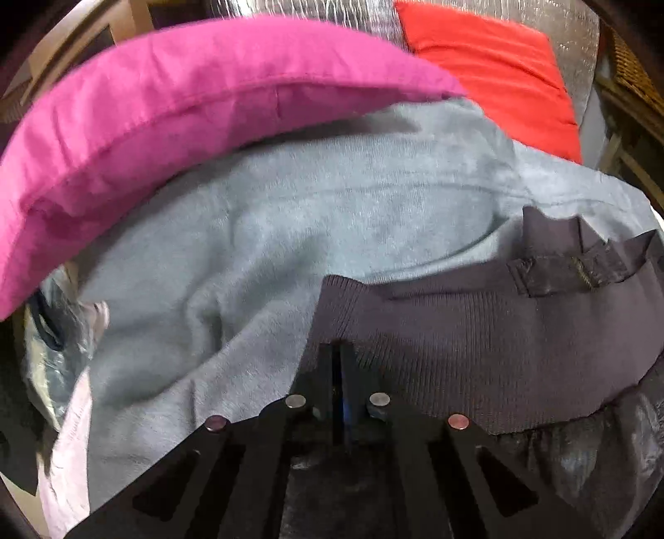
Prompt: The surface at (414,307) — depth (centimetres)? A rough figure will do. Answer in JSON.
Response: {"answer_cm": 14}

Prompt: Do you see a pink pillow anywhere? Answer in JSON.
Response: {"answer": true}

